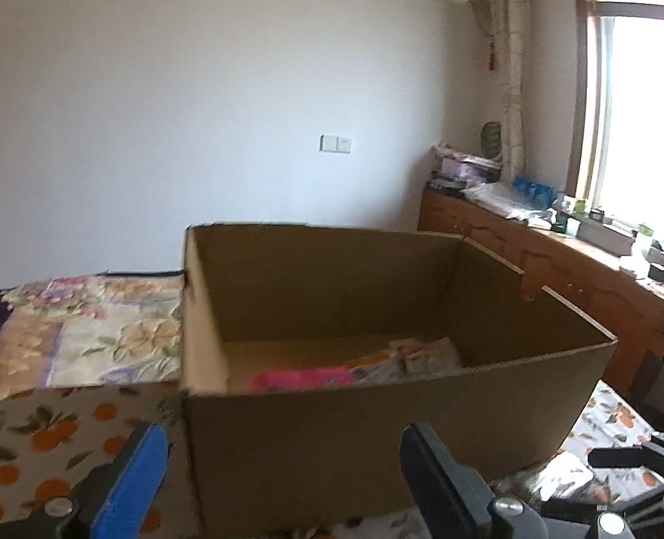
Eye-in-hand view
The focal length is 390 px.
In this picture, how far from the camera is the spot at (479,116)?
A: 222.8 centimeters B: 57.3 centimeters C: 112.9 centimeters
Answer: A
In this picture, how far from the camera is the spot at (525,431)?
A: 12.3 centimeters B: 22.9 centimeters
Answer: B
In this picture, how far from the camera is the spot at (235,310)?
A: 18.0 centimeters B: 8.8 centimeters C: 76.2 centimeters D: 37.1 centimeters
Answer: D
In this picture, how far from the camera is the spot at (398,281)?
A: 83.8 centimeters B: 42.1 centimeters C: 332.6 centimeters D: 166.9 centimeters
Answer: B
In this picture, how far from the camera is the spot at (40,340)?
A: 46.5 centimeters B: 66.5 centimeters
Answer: B
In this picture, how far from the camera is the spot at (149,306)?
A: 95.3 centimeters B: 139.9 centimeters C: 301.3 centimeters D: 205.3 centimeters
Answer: A
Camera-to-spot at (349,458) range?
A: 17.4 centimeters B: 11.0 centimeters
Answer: A
